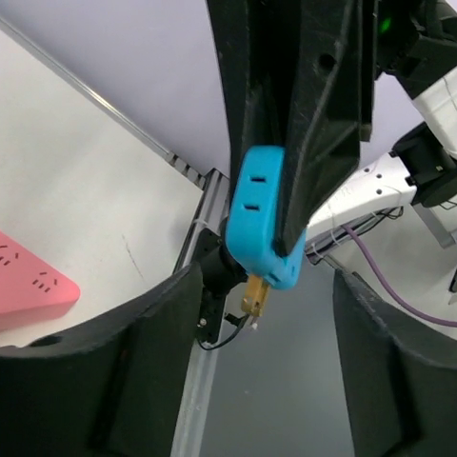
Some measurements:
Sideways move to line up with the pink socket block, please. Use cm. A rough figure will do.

Left by 23 cm

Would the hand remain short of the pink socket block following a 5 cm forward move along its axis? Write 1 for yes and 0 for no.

1

